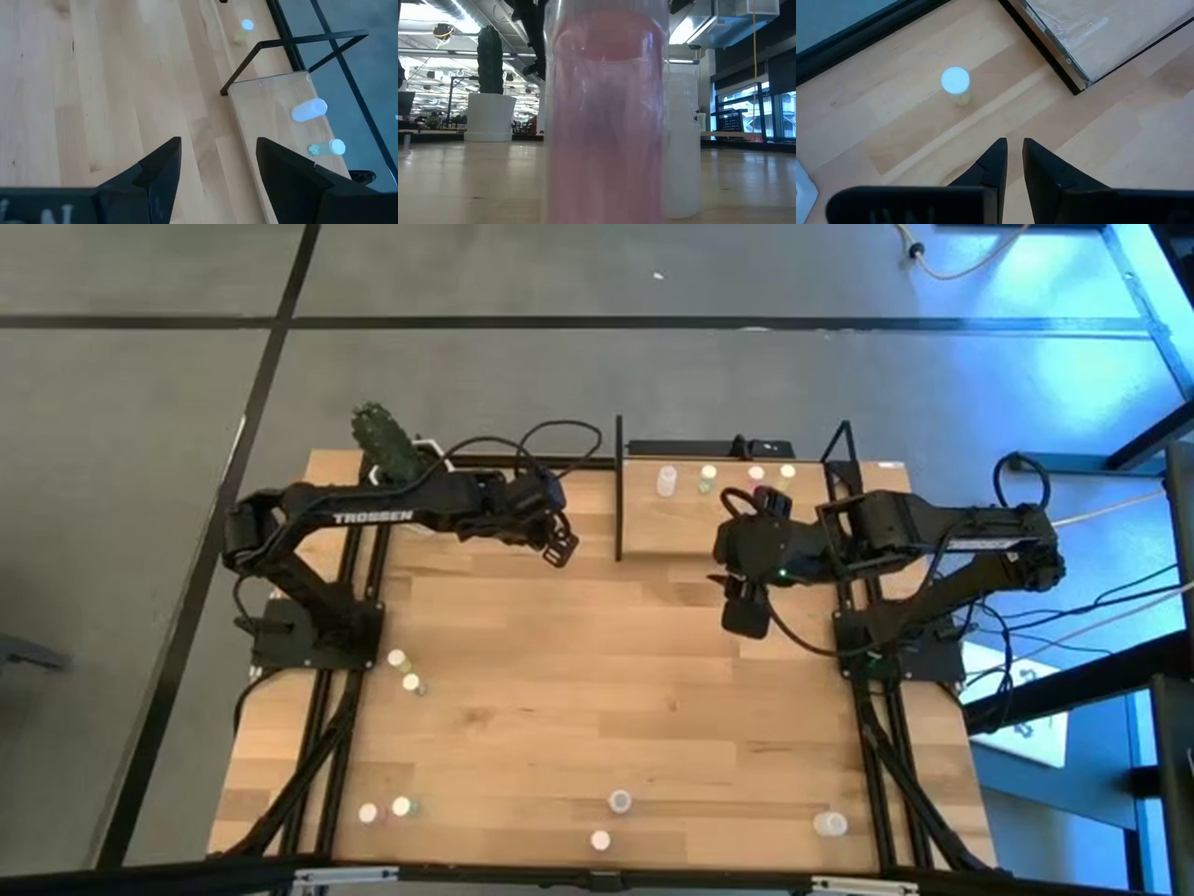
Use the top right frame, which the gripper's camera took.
Operator: Need to know the nearer one: the single white-capped bottle seen at (956, 83) or the point at (937, 60).
Robot: The single white-capped bottle seen at (956, 83).
Operator: Please give distance of the single white-capped bottle seen at (956, 83) from the point at (1108, 110). Round it. Spell it out.
Robot: Nineteen centimetres.
Operator: At what distance from the camera does the point at (1179, 146) appear? Round it. Spell it out.
Robot: Twenty-five centimetres.
Operator: how far away is the point at (1108, 110) from the camera in this shot
Round it. Spell it out.
Robot: Twenty-six centimetres.
Operator: Need depth of the point at (808, 94) from the camera. Round it. Spell it out.
Robot: Twenty-four centimetres.
